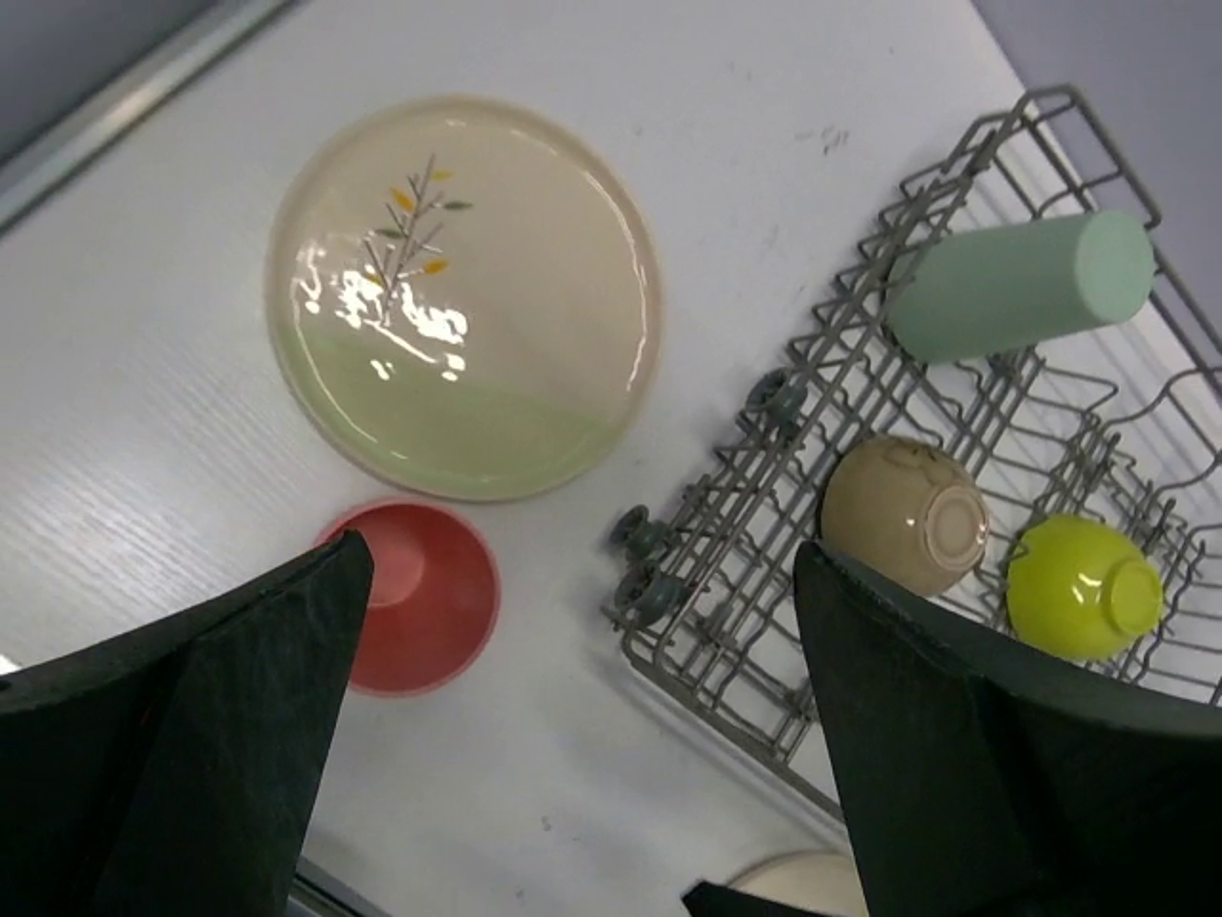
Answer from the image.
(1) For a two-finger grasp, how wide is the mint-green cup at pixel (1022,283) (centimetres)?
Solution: The real width of the mint-green cup at pixel (1022,283) is roughly 7 centimetres.
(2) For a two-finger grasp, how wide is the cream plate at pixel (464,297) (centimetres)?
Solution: The real width of the cream plate at pixel (464,297) is roughly 21 centimetres.
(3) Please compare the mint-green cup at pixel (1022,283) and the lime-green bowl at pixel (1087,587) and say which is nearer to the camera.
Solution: For the mint-green cup at pixel (1022,283) versus the lime-green bowl at pixel (1087,587), closer to the camera is the mint-green cup.
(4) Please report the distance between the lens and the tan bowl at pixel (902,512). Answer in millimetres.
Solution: The tan bowl at pixel (902,512) appears at a camera distance of 441 millimetres.
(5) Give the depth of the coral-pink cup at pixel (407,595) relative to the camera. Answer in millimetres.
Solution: From where the picture was taken, the coral-pink cup at pixel (407,595) is about 383 millimetres away.
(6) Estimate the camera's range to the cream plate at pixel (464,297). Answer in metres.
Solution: The camera sees the cream plate at pixel (464,297) at a depth of 0.39 metres.
